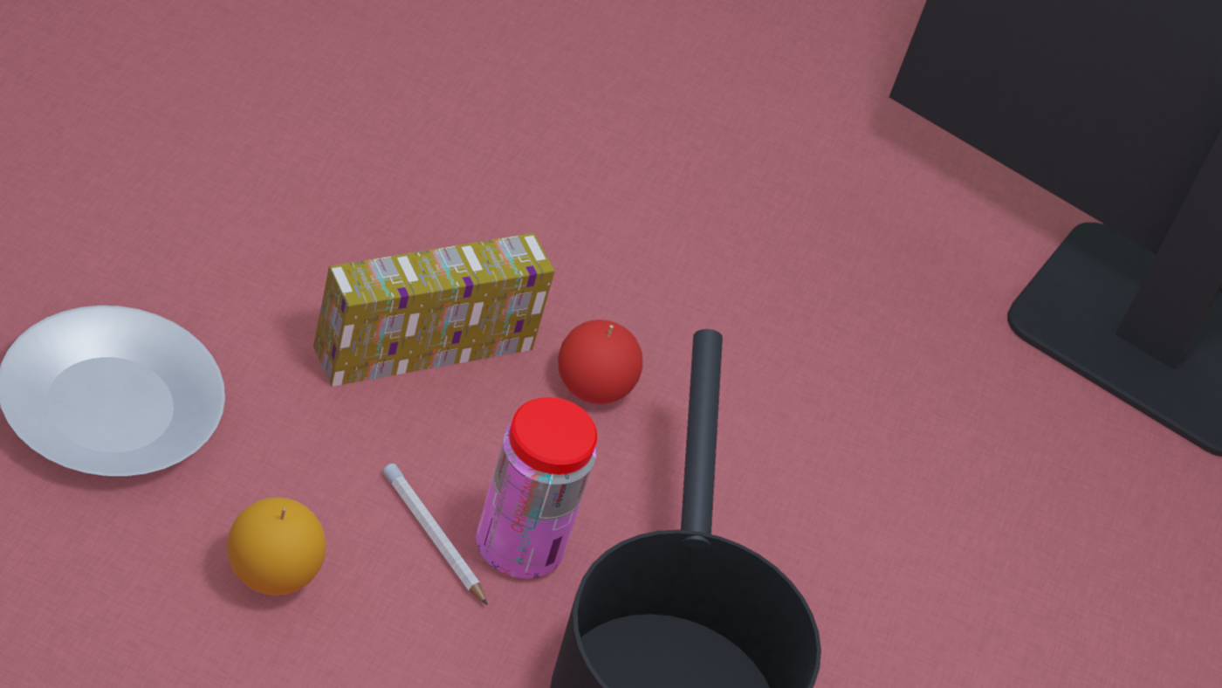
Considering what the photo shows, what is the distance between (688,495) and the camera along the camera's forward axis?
185.4cm

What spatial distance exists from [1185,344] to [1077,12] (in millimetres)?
289

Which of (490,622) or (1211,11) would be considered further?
(1211,11)

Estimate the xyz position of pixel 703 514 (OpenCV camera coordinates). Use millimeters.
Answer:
(64, 118, 1844)

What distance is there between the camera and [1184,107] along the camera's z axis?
6.741 feet

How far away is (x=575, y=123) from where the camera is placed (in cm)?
222.9

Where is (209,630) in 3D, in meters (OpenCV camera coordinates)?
(-0.272, 0.194, 1.811)

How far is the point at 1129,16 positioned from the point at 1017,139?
16.5cm

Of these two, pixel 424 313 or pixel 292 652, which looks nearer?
pixel 292 652

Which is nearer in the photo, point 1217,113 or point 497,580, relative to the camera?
point 497,580

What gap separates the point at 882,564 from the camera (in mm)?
1977

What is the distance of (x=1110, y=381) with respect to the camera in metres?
2.144

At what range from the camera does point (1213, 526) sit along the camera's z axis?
6.806 ft

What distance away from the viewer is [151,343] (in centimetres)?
195.5

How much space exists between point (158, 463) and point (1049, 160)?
0.763 m

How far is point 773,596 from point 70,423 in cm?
51.4

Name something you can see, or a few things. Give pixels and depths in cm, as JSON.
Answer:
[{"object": "plate", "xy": [111, 390], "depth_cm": 192.7}, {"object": "jar", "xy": [537, 487], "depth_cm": 181.7}]

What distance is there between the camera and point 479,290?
6.440 ft
